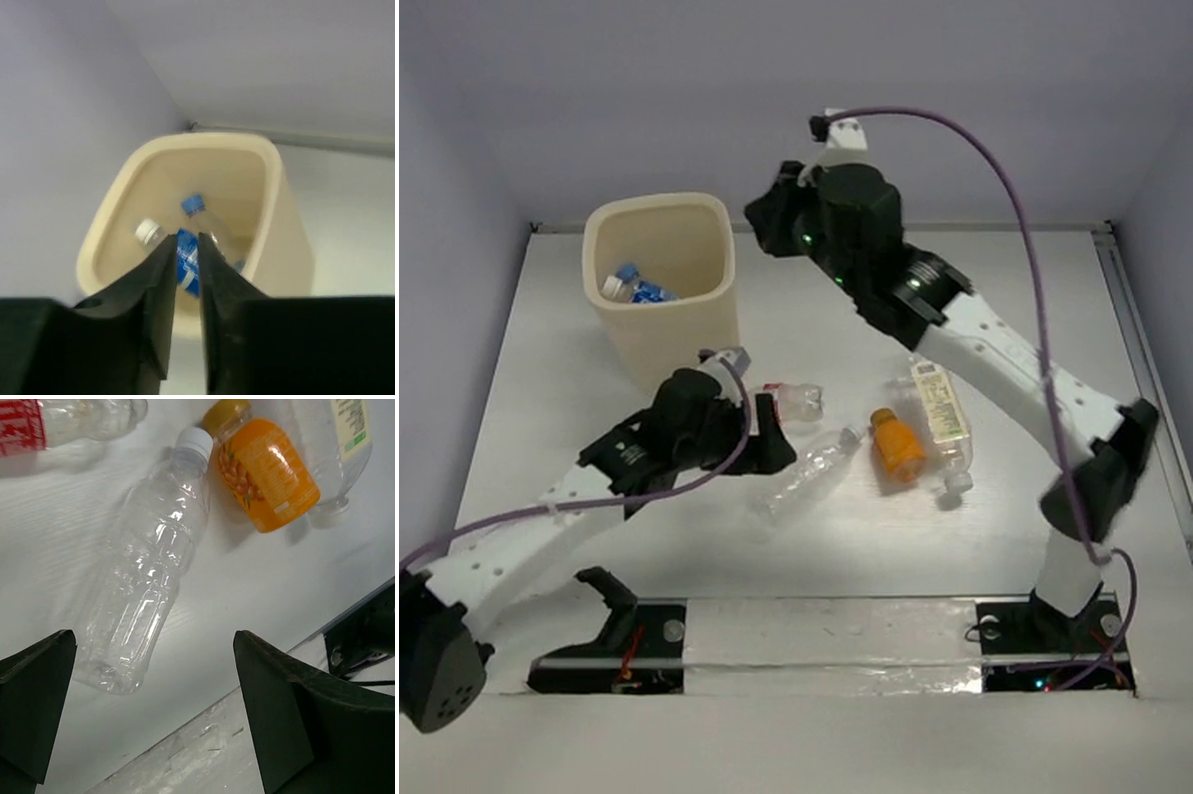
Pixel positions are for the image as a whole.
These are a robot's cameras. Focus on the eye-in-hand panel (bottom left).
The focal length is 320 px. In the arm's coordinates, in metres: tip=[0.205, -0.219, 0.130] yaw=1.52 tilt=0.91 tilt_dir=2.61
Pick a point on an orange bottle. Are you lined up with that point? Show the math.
Orange bottle: at (267, 473)
Spot straight below the gripper: (79, 607)
Error right in the picture ≈ 0.142 m
Error up in the picture ≈ 0.106 m
Picture right, in the arm's axes = (cos(yaw), sin(yaw)) = (cos(1.52), sin(1.52)) = (0.051, 0.999)
Picture up, in the arm's axes = (-sin(yaw), cos(yaw)) = (-0.999, 0.051)
Move = error right × picture right + error up × picture up = 0.142 × (0.051, 0.999) + 0.106 × (-0.999, 0.051) = (-0.099, 0.147) m
Goal = tip + move = (0.205, -0.219) + (-0.099, 0.147) = (0.106, -0.072) m
Distance to move = √((-0.099)² + 0.147²) = 0.177 m
Lined up (within 0.02 m)? 0.177 ≥ 0.02, so no
